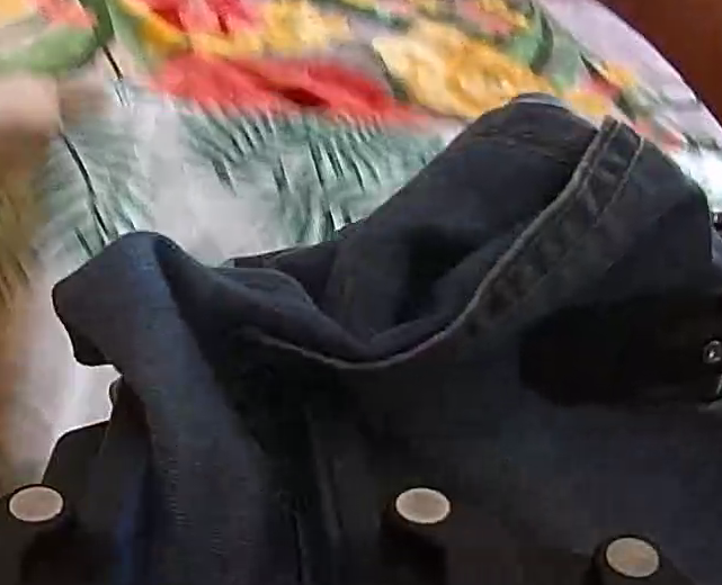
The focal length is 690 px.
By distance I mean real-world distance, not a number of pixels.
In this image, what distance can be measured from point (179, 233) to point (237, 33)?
0.772 metres

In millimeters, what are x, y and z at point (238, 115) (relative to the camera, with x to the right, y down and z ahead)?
(-66, -97, 368)

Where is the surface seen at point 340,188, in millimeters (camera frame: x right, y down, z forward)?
(-10, -52, 346)

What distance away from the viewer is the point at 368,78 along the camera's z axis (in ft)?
3.200

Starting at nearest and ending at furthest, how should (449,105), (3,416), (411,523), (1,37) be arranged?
(411,523)
(3,416)
(1,37)
(449,105)

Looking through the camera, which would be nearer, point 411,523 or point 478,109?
point 411,523

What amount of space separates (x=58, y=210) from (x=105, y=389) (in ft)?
0.315

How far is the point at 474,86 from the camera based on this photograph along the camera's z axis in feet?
3.449

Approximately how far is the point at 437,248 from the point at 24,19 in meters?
0.812

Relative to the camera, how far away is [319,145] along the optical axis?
0.367m

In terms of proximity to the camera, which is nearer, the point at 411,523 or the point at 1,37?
the point at 411,523

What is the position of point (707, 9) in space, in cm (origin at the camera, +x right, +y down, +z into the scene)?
(99.5, -72.7, 163.9)

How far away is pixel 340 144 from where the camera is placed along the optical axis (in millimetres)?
374

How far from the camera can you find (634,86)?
1.223m

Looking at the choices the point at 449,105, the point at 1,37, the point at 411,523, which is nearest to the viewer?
the point at 411,523

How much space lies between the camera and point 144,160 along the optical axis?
319 mm

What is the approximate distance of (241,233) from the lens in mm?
304

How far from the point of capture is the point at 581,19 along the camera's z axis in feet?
4.651

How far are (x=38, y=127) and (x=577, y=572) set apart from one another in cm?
65.9

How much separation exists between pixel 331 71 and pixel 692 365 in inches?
35.31

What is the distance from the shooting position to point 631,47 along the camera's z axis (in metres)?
1.381

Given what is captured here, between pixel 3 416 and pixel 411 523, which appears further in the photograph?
pixel 3 416

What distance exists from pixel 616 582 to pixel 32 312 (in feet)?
0.750
